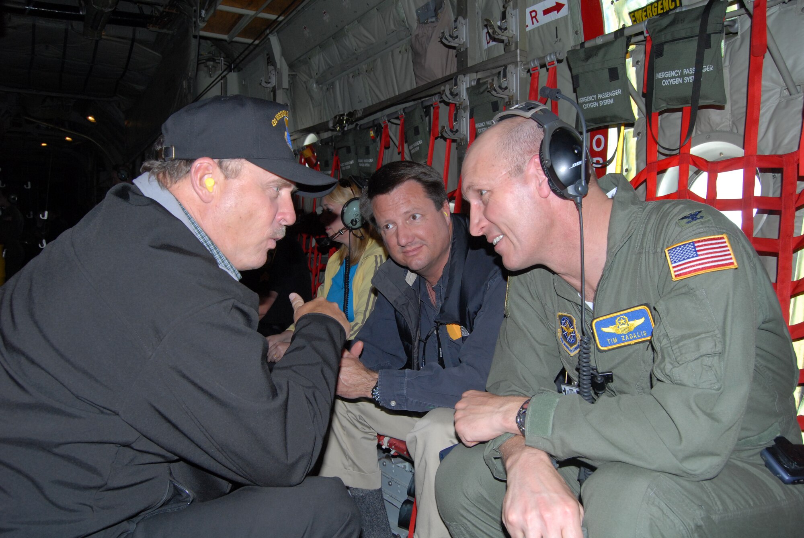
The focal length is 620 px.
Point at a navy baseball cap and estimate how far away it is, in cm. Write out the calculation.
Pixel: (241, 139)
Opposite edges: (170, 116), (334, 181)
Span in the image = √((334 - 170)² + (181 - 116)²) = 176 px
True span ≈ 27.9 cm
Depth = focal length × true span / span in the image = 620 × 27.9 / 176 = 98.3 cm
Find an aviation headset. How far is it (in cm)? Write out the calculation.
Pixel: (555, 149)
Opposite edges: (526, 101), (583, 195)
Span in the image = √((583 - 526)² + (195 - 101)²) = 110 px
True span ≈ 18.0 cm
Depth = focal length × true span / span in the image = 620 × 18.0 / 110 = 101.5 cm
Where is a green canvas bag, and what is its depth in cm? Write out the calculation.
Pixel: (602, 82)
Opposite edges: (597, 45), (608, 124)
Span in the image = √((608 - 597)² + (124 - 45)²) = 80 px
True span ≈ 21.0 cm
Depth = focal length × true span / span in the image = 620 × 21.0 / 80 = 162.8 cm
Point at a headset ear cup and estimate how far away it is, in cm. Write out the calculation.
Pixel: (550, 172)
Opposite edges: (542, 140), (560, 197)
Span in the image = √((560 - 542)² + (197 - 140)²) = 60 px
True span ≈ 9.8 cm
Depth = focal length × true span / span in the image = 620 × 9.8 / 60 = 101.3 cm
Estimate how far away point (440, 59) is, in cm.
239.7
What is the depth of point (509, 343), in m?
1.20
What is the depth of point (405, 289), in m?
1.58
